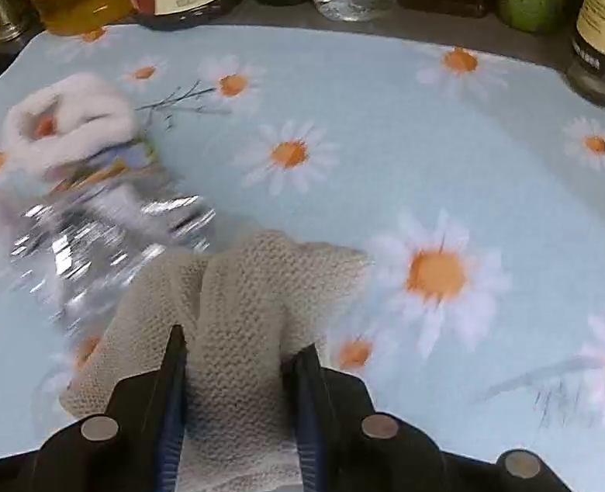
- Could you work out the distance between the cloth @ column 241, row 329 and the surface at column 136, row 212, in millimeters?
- roughly 99 millimeters
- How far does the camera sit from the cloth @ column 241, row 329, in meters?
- roughly 0.110 meters
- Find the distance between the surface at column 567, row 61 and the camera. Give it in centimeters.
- roughly 27.6 centimeters
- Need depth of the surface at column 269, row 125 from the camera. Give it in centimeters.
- roughly 27.3 centimeters
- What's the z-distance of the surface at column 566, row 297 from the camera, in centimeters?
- roughly 19.6 centimeters
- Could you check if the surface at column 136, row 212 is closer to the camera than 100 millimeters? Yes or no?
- no
